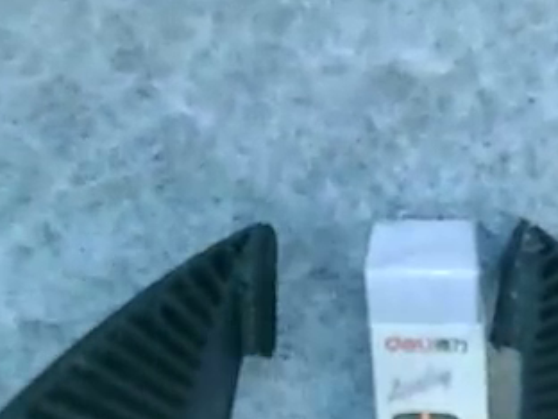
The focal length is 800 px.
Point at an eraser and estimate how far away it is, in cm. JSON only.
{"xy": [426, 364], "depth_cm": 10.8}
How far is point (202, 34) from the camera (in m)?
0.117
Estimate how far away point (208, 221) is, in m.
0.127
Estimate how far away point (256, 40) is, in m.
0.116
